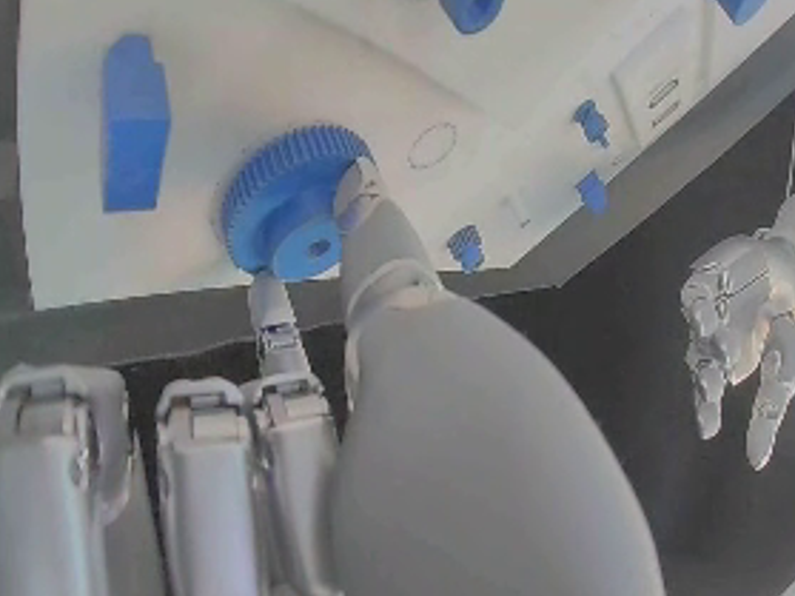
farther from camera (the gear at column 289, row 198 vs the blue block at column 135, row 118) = gear
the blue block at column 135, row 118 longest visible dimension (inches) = 1.2
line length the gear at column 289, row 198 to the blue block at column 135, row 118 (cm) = 6.2
